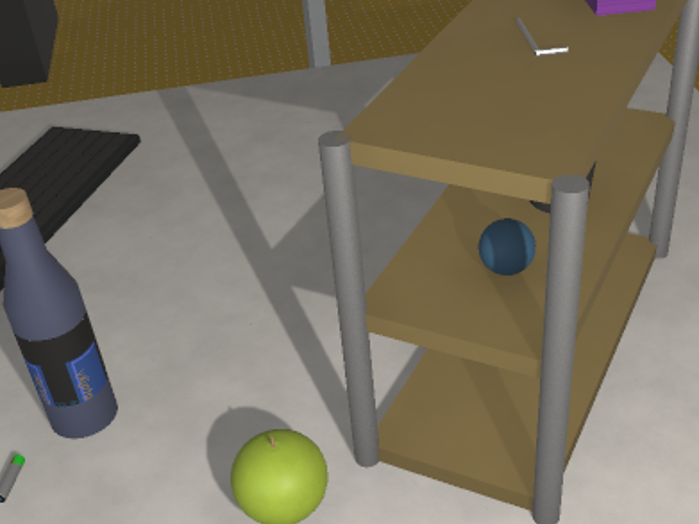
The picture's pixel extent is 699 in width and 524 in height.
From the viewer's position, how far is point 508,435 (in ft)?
2.555

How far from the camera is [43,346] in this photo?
77.7 centimetres

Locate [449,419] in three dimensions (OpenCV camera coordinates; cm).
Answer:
(8.5, 13.3, 79.9)

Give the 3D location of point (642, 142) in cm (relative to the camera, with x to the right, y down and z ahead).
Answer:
(26.6, -10.9, 85.9)

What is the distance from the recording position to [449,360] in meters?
0.858

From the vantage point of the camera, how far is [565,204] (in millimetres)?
548

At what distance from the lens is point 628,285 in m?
0.922

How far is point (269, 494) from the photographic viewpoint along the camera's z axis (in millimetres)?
704

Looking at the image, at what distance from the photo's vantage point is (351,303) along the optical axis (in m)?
0.682

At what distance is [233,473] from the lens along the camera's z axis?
2.382 ft

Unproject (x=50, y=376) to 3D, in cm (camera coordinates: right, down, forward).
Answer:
(-24.7, 9.5, 79.7)

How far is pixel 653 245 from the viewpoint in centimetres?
97.0
